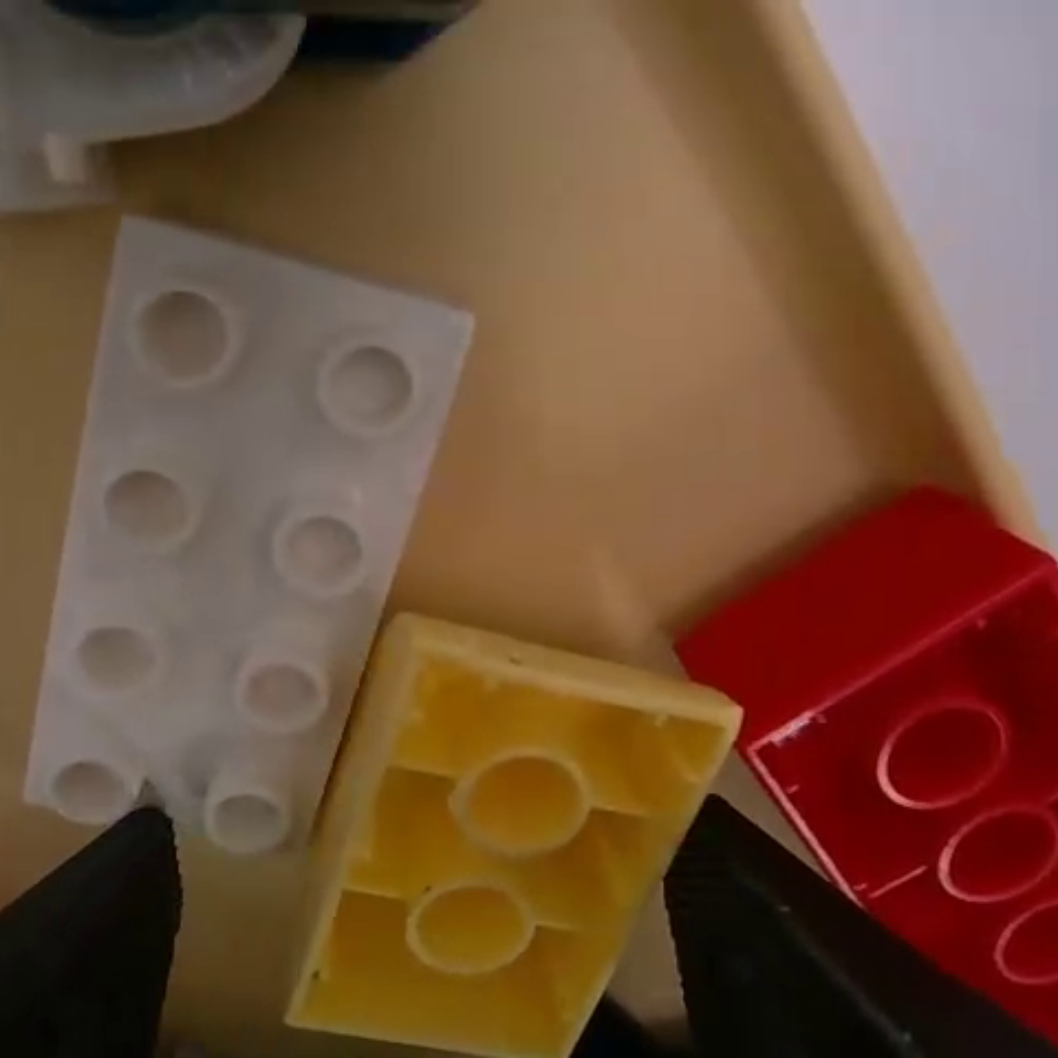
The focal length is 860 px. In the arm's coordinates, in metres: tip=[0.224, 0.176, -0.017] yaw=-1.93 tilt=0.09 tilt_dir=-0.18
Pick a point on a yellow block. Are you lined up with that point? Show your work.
Yellow block: pixel (474, 924)
Going straight down, the gripper lands at: (426, 849)
Error right in the image ≈ 0.004 m
Error up in the image ≈ 0.000 m
Image right, in the arm's axes = (cos(yaw), sin(yaw)) = (cos(-1.93), sin(-1.93)) = (-0.352, -0.936)
Image up, in the arm's axes = (-sin(yaw), cos(yaw)) = (0.936, -0.352)
Move = error right × image right + error up × image up = 0.004 × (-0.352, -0.936) + 0.000 × (0.936, -0.352) = (-0.001, -0.004) m
Target = tip + move = (0.224, 0.176) + (-0.001, -0.004) = (0.223, 0.172) m
Length of the move = √((-0.001)² + (-0.004)²) = 0.004 m
Lined up (within 0.02 m)? 0.004 < 0.02, so yes
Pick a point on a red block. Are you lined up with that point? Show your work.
Red block: pixel (1023, 772)
Going straight down, the gripper lands at: (426, 849)
Error right in the image ≈ 0.060 m
Error up in the image ≈ 0.013 m
Image right, in the arm's axes = (cos(yaw), sin(yaw)) = (cos(-1.93), sin(-1.93)) = (-0.352, -0.936)
Image up, in the arm's axes = (-sin(yaw), cos(yaw)) = (0.936, -0.352)
Move = error right × image right + error up × image up = 0.060 × (-0.352, -0.936) + 0.013 × (0.936, -0.352) = (-0.009, -0.061) m
Target = tip + move = (0.224, 0.176) + (-0.009, -0.061) = (0.215, 0.115) m
Length of the move = √((-0.009)² + (-0.061)²) = 0.062 m
Lined up (within 0.02 m)? 0.062 ≥ 0.02, so no
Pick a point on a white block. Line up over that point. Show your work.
White block: pixel (228, 519)
Going straight down, the gripper lands at: (426, 849)
Error right in the image ≈ -0.019 m
Error up in the image ≈ 0.039 m
Image right, in the arm's axes = (cos(yaw), sin(yaw)) = (cos(-1.93), sin(-1.93)) = (-0.352, -0.936)
Image up, in the arm's axes = (-sin(yaw), cos(yaw)) = (0.936, -0.352)
Move = error right × image right + error up × image up = -0.019 × (-0.352, -0.936) + 0.039 × (0.936, -0.352) = (0.043, 0.004) m
Target = tip + move = (0.224, 0.176) + (0.043, 0.004) = (0.267, 0.180) m
Length of the move = √(0.043² + 0.004²) = 0.043 m
Lined up before moving (within 0.02 m)? 0.043 ≥ 0.02, so no
